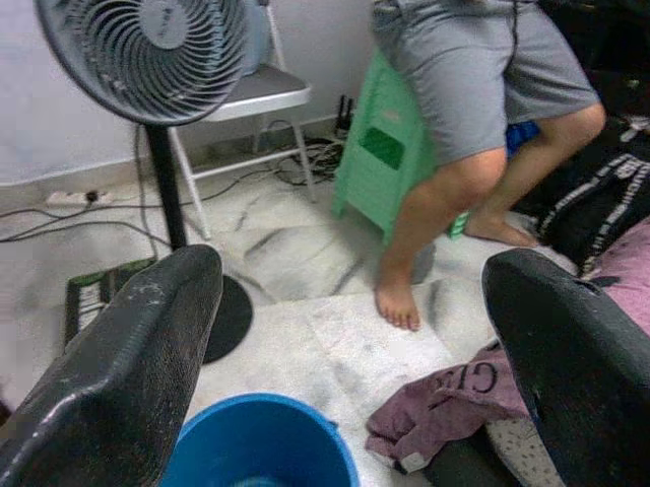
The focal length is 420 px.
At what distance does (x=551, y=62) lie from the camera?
912 mm

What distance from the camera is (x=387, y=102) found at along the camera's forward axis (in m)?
1.015

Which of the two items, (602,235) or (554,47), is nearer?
(554,47)

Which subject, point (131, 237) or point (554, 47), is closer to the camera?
point (554, 47)

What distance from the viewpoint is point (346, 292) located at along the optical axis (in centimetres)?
107.5

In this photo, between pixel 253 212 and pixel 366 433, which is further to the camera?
pixel 253 212

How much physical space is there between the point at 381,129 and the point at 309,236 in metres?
0.368

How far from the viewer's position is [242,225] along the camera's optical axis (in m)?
1.215

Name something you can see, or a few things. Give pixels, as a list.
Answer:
- folding chair (253, 96)

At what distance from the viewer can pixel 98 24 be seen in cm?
47.0

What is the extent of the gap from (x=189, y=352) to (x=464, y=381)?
1.854 ft

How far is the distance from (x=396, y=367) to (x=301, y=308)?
10.46 inches

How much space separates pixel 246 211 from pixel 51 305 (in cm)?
55.6

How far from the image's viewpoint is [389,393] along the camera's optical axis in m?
0.888

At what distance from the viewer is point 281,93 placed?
107.1 centimetres

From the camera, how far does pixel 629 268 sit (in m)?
0.643

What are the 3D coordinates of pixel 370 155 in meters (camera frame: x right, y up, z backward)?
(0.113, 0.240, -1.106)

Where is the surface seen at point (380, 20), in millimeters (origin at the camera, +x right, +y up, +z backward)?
(112, 478, -872)
